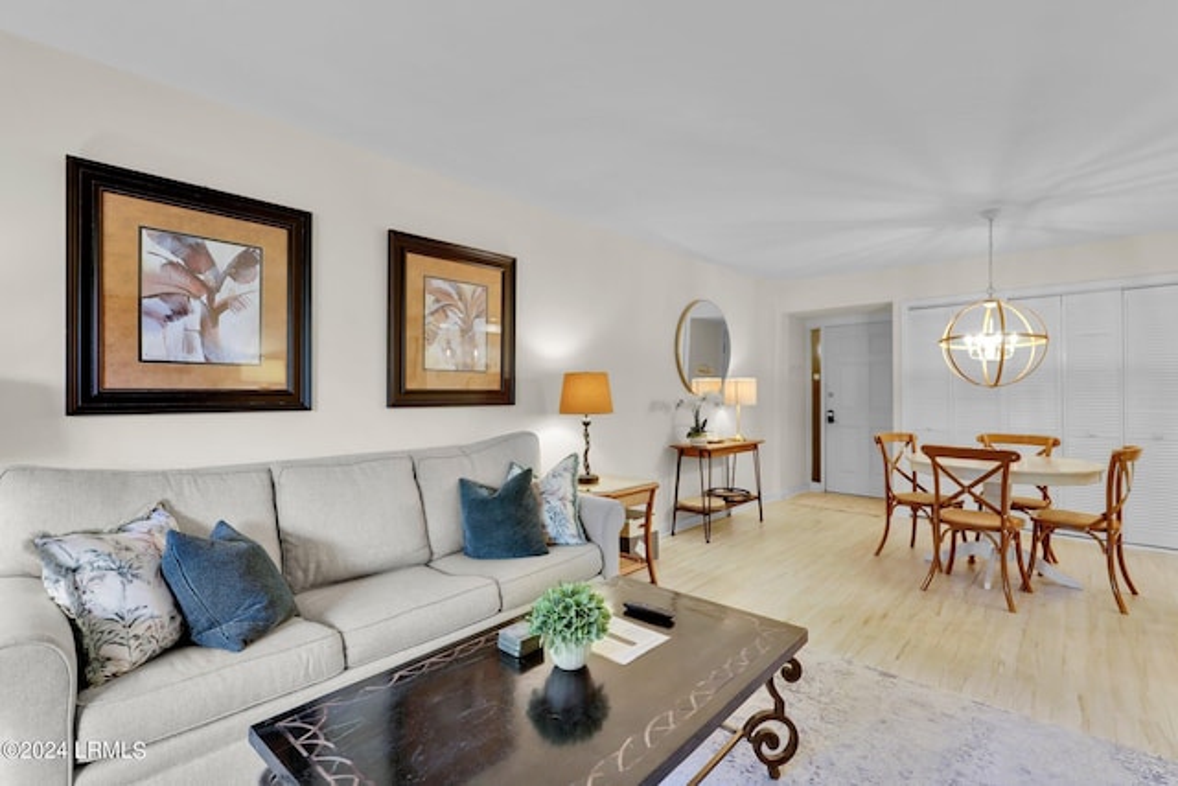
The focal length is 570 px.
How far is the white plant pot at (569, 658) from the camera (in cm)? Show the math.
Endpoints: (546, 651), (591, 650)
Actual size ≈ 12.1 cm
Apparent size = √((591 - 546)² + (651 - 650)²) = 45 px
Distance from the camera = focal length × actual size / apparent size = 570 × 12.1 / 45 = 153.3 cm
